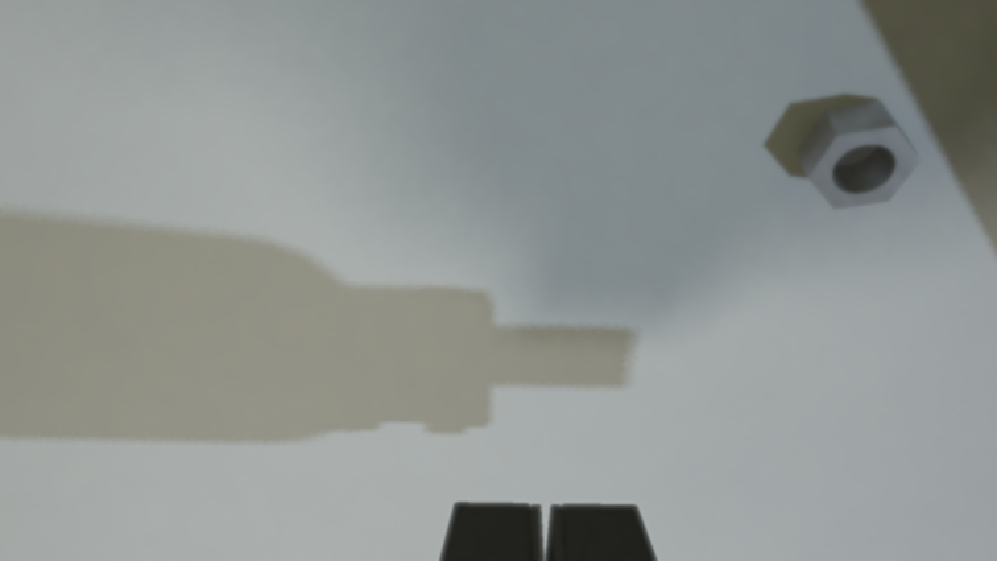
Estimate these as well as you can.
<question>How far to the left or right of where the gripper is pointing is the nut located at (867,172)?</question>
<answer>3.4 cm to the right</answer>
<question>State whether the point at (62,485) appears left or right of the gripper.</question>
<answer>left</answer>
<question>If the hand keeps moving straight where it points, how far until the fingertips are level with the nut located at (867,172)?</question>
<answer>2.3 cm</answer>
